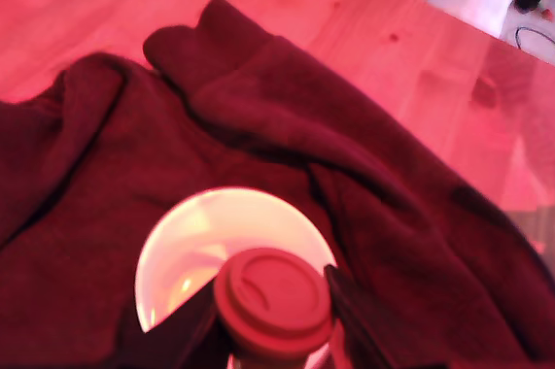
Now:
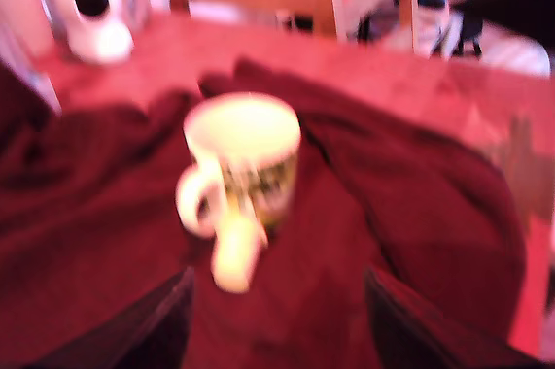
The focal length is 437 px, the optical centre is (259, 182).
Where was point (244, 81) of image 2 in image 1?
[218, 52]
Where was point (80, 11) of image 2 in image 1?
out of view
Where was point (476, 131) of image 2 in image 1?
[520, 188]
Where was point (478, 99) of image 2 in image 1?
[523, 125]
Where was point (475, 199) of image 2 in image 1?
[528, 346]
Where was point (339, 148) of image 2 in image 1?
[357, 226]
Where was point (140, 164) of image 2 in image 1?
[41, 224]
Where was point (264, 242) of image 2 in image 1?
out of view
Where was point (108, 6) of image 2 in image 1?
out of view
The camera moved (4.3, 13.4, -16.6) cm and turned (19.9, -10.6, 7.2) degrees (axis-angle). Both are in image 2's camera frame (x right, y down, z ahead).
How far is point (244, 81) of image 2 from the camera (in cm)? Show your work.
Same point in image 1: (218, 52)
Lens distortion: small
Corrected for the turn = (218, 52) rotated by (-19.9, 10.6, -7.2) degrees = (294, 208)
Disparity in y = 208 − 81 = 127 px
Pixels from centre = 208 − 182 = 26 px
Depth = (focal length × move down − pixels from centre × move ahead) / disparity = (437 × 13.4 − 26 × (-16.6)) / 127 = (5855.8 − (-431.6)) / 127 = 6287.4 / 127 = 49.5 cm
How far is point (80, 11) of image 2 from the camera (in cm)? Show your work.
Same point in image 1: out of view, so can't triangulate
Estimated depth ≈ 56.0 cm
